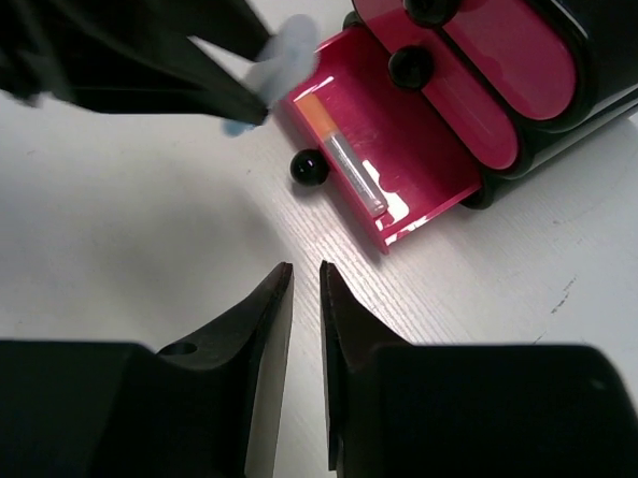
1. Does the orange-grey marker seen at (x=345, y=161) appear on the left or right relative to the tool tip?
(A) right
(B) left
(A) right
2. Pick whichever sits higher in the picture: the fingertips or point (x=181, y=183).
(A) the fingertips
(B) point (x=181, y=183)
(B) point (x=181, y=183)
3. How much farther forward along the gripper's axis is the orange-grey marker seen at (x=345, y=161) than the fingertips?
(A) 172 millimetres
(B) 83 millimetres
(A) 172 millimetres
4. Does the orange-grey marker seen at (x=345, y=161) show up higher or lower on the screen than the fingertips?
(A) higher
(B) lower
(A) higher
